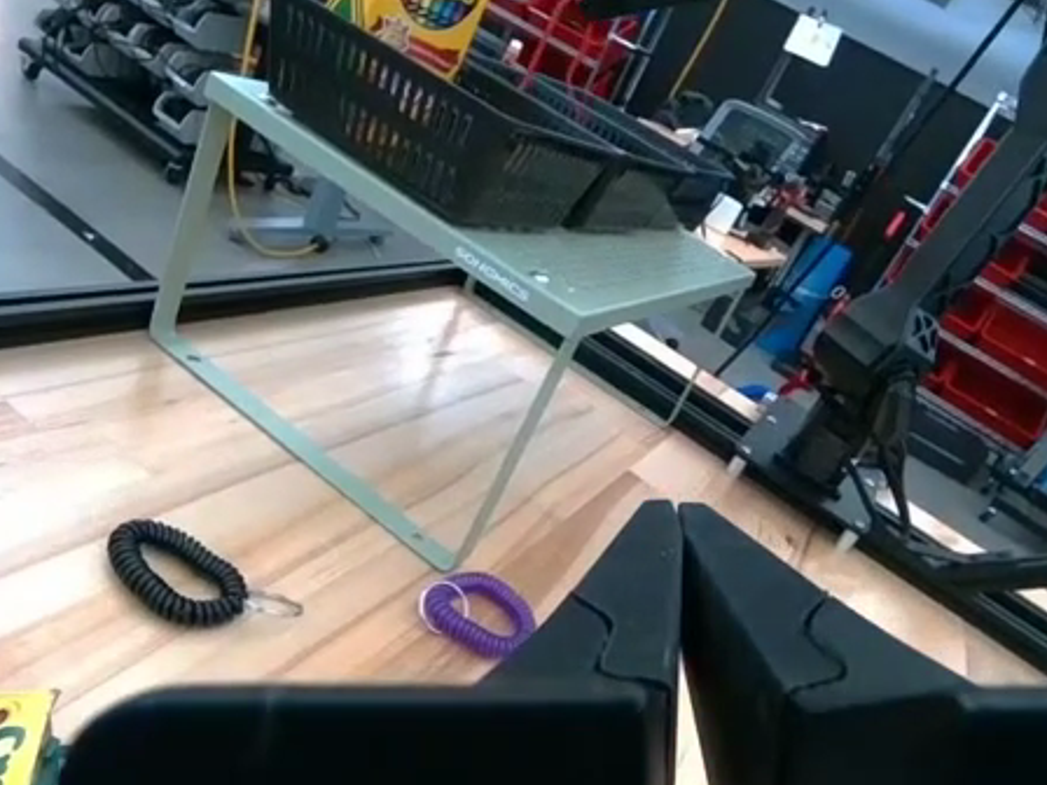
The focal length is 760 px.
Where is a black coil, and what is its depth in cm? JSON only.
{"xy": [139, 533], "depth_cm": 30.3}
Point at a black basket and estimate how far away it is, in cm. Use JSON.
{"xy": [480, 150], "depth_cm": 31.1}
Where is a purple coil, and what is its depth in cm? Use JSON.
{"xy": [475, 634], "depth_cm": 34.2}
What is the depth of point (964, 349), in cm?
372.4
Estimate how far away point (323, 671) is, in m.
0.297
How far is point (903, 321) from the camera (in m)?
0.572
